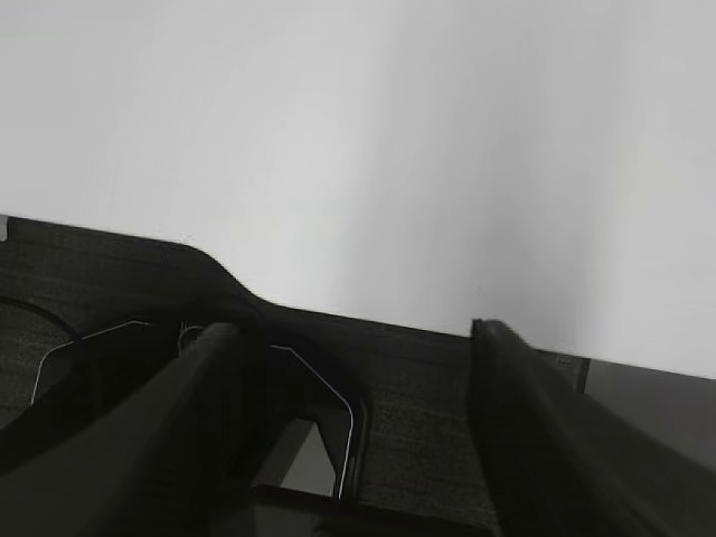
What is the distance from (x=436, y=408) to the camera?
3.142 feet

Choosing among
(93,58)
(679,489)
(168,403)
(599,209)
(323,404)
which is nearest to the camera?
(679,489)

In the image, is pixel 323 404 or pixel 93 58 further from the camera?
pixel 323 404

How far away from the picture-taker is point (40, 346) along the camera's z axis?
38.63 inches

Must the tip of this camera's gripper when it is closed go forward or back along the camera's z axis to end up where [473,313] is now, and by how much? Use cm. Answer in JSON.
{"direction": "forward", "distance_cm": 16.5}

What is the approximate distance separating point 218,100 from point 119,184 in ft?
0.234

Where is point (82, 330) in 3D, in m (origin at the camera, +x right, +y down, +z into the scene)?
(-0.494, 0.146, 0.982)

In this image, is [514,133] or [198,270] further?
[198,270]

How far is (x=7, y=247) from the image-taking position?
1004 millimetres

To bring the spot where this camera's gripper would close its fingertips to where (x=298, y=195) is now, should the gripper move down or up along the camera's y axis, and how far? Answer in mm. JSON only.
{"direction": "up", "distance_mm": 54}

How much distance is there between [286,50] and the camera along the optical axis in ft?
0.999

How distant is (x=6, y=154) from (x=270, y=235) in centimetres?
15.6

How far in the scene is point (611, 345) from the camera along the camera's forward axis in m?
0.280

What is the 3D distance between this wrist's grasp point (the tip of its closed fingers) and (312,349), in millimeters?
876

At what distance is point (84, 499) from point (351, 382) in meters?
0.931

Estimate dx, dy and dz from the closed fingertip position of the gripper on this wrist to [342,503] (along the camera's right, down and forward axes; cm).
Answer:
(-0.7, 9.6, 14.1)

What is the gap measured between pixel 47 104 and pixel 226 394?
0.273 m

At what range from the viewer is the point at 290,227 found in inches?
11.63

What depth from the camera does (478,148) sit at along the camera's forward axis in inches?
11.55

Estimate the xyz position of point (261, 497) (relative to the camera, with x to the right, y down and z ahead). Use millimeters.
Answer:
(-46, 115, 255)

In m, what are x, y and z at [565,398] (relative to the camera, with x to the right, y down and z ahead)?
(0.032, 0.024, 0.087)

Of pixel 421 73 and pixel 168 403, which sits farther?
pixel 421 73

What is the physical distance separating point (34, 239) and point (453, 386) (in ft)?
2.611

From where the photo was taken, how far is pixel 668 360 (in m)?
0.278

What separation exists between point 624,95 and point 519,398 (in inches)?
9.98

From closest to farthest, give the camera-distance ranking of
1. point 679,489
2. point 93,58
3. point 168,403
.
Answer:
point 679,489, point 168,403, point 93,58

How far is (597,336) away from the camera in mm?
281
